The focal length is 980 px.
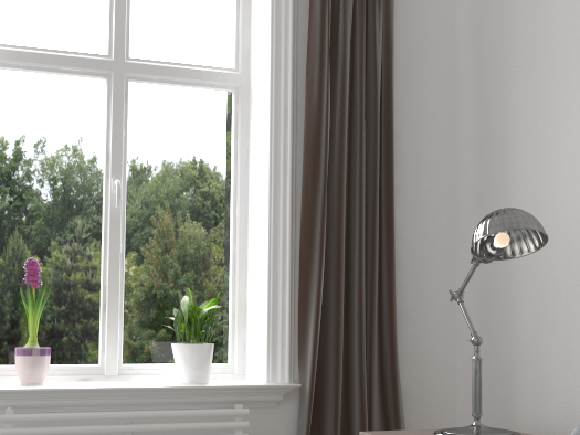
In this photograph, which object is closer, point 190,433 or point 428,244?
point 190,433

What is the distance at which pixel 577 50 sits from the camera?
134 inches

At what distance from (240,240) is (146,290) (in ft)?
1.47

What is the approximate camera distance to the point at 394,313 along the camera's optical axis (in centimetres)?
390

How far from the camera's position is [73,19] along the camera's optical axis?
4066mm

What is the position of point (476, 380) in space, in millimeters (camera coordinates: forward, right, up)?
(2992, 577, -503)

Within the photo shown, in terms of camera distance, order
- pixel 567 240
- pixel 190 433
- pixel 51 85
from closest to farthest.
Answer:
pixel 567 240, pixel 190 433, pixel 51 85

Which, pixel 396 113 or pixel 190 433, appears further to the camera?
pixel 396 113

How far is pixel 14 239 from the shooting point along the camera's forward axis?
12.8 ft

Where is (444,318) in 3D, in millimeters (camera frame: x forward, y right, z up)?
(4091, 651, -426)

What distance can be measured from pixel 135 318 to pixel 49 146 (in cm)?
77

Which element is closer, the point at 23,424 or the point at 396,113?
the point at 23,424

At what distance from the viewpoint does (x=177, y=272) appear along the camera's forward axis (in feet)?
13.5

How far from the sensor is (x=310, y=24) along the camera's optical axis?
3.92 meters

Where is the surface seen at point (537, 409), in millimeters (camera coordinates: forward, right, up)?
(3509, 900, -697)

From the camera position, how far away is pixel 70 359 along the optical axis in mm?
3923

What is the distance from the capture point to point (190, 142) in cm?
417

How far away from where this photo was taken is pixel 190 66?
4.19m

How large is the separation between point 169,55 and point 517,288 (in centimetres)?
174

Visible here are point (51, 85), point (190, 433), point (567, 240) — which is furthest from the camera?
point (51, 85)

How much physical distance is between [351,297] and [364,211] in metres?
0.35

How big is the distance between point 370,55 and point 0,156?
60.0 inches

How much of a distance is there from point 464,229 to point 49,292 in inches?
66.7
